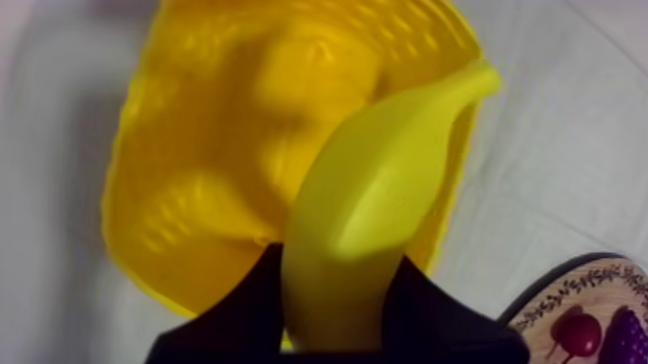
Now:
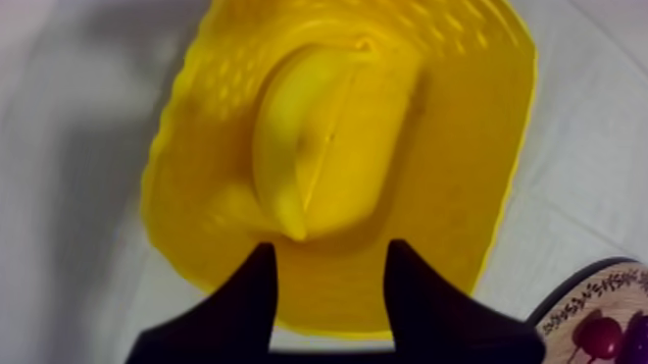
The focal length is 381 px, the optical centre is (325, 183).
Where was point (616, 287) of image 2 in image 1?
[596, 283]
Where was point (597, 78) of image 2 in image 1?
[575, 67]
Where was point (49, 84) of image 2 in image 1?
[26, 103]
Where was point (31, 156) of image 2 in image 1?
[15, 171]
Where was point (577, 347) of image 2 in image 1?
[556, 343]
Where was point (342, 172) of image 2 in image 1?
[299, 176]
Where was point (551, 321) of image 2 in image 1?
[524, 318]
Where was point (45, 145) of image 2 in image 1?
[26, 160]
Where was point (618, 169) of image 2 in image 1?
[598, 161]
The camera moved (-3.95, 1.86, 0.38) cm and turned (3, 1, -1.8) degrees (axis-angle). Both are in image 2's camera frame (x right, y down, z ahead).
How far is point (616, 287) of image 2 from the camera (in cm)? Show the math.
Same point in image 1: (596, 283)
Lens distortion: too large to triangulate
Depth ≈ 32.5 cm
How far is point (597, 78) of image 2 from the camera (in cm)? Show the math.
Same point in image 1: (575, 67)
Lens distortion: too large to triangulate
Depth ≈ 32.4 cm
